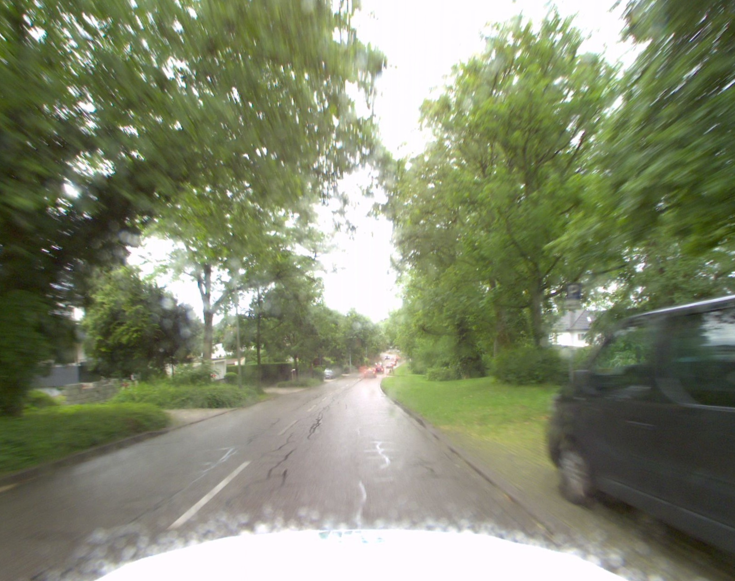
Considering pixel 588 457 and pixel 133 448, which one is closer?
pixel 588 457

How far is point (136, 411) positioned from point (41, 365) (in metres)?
2.50

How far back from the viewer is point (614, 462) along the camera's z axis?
392 centimetres

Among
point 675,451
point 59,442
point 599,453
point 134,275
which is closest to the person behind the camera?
point 675,451

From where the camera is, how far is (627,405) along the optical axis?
12.4 ft

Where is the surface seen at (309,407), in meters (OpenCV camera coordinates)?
(-2.39, 4.62, 17.35)

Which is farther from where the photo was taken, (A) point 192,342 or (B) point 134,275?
(A) point 192,342

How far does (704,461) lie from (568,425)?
5.96ft

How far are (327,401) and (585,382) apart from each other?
684 inches

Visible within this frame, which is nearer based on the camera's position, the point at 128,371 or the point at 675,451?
the point at 675,451

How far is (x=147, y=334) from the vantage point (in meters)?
24.1

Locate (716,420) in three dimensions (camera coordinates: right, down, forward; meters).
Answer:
(2.16, 0.81, 2.81)

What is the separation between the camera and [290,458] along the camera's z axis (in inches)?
284

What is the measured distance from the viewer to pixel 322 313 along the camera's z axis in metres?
46.2

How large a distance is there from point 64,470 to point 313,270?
1837 cm

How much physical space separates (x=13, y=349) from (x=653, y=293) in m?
33.7

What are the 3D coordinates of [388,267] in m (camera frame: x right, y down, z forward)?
(0.93, -1.03, 22.90)

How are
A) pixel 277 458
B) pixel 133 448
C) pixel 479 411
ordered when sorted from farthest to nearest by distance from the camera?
pixel 479 411 → pixel 133 448 → pixel 277 458

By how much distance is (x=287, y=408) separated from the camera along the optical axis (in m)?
17.8

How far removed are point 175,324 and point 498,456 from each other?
25436 mm

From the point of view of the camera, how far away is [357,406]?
57.9 feet

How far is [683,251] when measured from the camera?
1048cm

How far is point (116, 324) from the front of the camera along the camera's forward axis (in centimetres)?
2445
